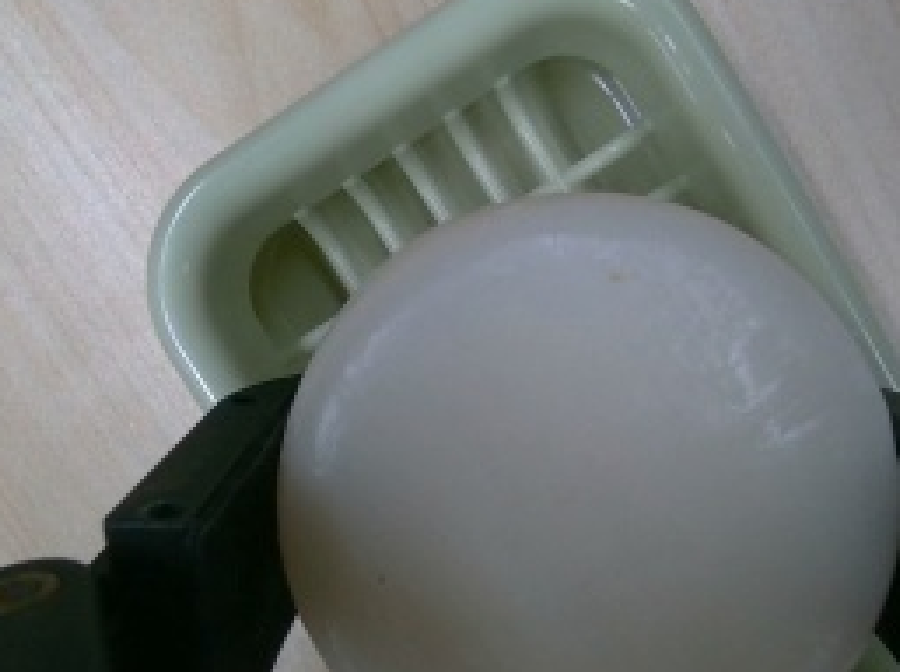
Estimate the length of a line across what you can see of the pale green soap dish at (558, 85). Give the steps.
Actual size ≈ 7.9 cm
Opposite edges: (187, 183), (789, 168)
Apparent size = √((789 - 187)² + (183 - 168)²) = 602 px
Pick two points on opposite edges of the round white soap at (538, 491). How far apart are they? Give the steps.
Actual size ≈ 6.2 cm
Opposite edges: (281, 491), (898, 491)
Apparent size = 898 - 281 = 617 px
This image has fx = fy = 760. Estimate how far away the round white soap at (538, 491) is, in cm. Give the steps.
Distance from the camera = focal length · actual size / apparent size = 760 · 6.2 / 617 = 7.6 cm
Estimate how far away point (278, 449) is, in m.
0.08
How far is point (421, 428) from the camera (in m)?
0.07
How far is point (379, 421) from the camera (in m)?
0.07
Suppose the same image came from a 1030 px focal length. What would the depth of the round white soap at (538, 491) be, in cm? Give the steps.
Distance from the camera = focal length · actual size / apparent size = 1030 · 6.2 / 617 = 10.4 cm
